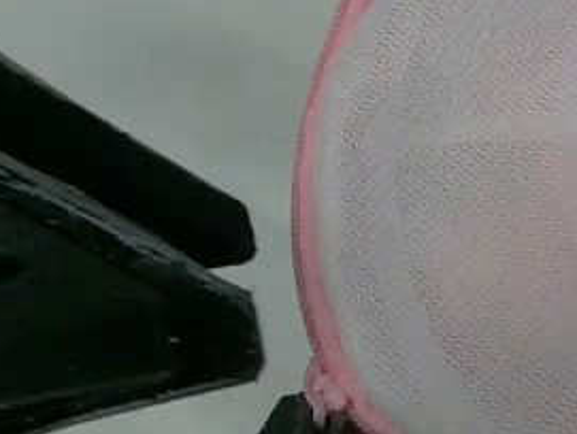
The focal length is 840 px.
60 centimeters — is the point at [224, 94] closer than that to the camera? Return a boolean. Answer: true
